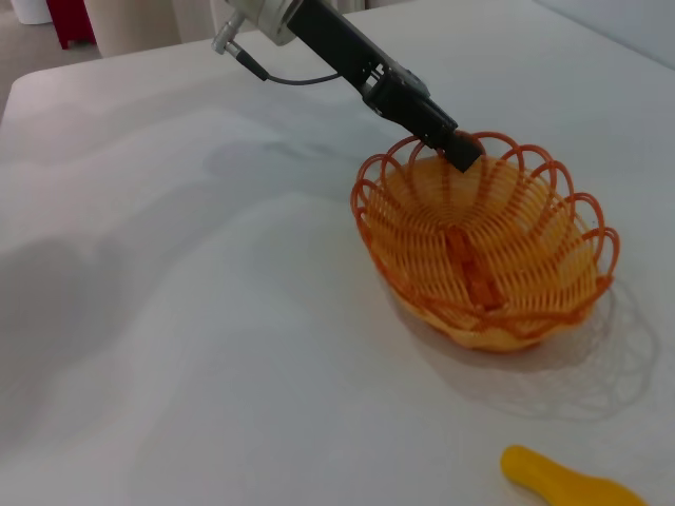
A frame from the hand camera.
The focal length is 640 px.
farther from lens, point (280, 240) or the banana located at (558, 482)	Point (280, 240).
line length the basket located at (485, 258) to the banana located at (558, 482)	6.0 inches.
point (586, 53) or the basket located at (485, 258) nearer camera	The basket located at (485, 258).
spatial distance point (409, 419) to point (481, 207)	6.4 inches.
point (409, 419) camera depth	11.6 inches.
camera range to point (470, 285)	14.0 inches.
